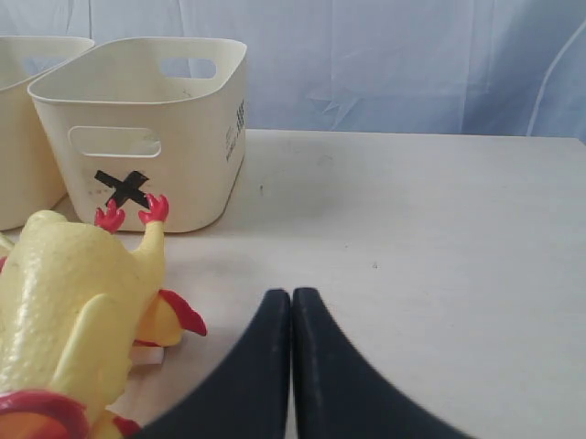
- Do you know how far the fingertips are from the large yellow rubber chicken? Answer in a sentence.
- From the fingertips, the distance to the large yellow rubber chicken comes to 15.3 centimeters.
